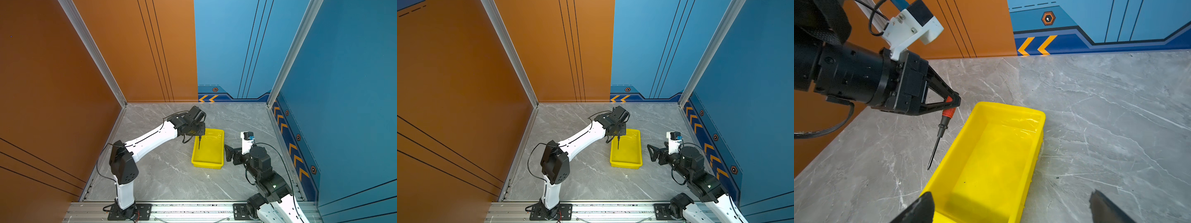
<question>Lateral offset, tool tip to the screwdriver located at (x=941, y=129)?</question>
<answer>112mm left</answer>
<question>What forward advance puts the fingertips level with the screwdriver located at (x=941, y=129)?</question>
<answer>~156mm</answer>
